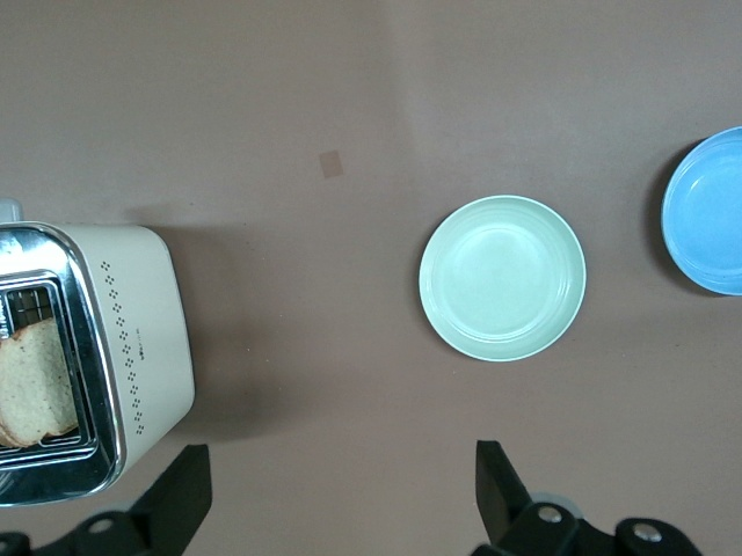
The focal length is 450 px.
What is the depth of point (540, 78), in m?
0.530
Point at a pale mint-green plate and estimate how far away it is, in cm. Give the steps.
Position in the image: (503, 275)
Opposite edges: (420, 278), (586, 278)
Size in the image = 586 − 420 = 166 px
Actual size ≈ 19.9 cm
Distance from the camera = focal length × actual size ÷ size in the image = 450 × 19.9 ÷ 166 = 53.9 cm
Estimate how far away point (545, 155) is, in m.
0.540
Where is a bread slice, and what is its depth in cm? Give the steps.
Position in the image: (37, 404)
Opposite edges: (21, 329), (40, 439)
Size in the image = √((40 − 21)² + (439 − 329)²) = 112 px
Actual size ≈ 9.6 cm
Distance from the camera = focal length × actual size ÷ size in the image = 450 × 9.6 ÷ 112 = 38.6 cm
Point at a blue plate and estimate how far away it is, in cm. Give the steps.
Position in the image: (702, 205)
Opposite edges: (702, 143), (702, 285)
Size in the image = 285 − 143 = 142 px
Actual size ≈ 16.7 cm
Distance from the camera = focal length × actual size ÷ size in the image = 450 × 16.7 ÷ 142 = 52.9 cm
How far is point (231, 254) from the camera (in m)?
0.553
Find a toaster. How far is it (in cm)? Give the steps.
Position in the image: (101, 280)
Opposite edges: (97, 226), (97, 491)
Size in the image = 491 − 226 = 265 px
Actual size ≈ 24.4 cm
Distance from the camera = focal length × actual size ÷ size in the image = 450 × 24.4 ÷ 265 = 41.4 cm
